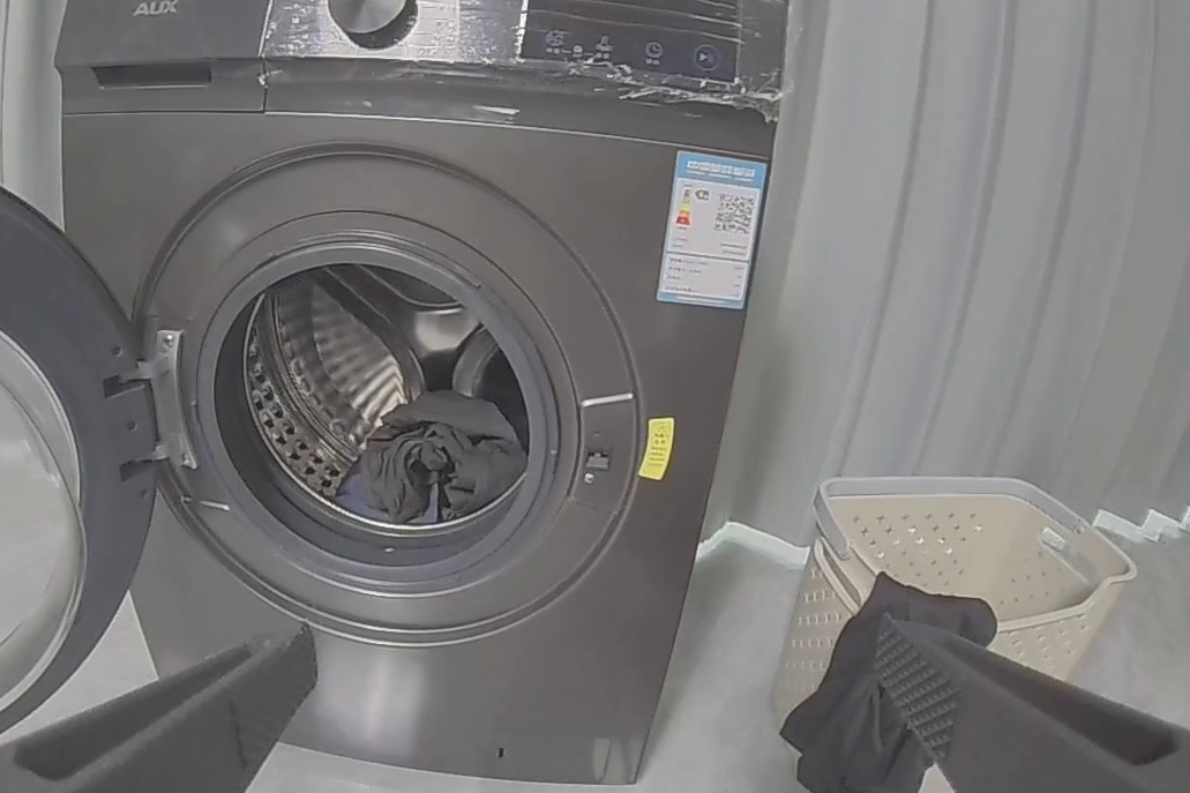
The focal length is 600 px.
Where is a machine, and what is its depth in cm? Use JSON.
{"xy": [365, 194], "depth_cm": 43.5}
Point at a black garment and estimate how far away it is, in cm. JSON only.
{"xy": [449, 453], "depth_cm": 63.9}
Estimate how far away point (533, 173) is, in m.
0.421
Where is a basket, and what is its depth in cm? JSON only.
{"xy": [1003, 545], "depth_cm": 75.3}
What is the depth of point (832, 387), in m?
1.067
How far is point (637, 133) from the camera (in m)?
0.412
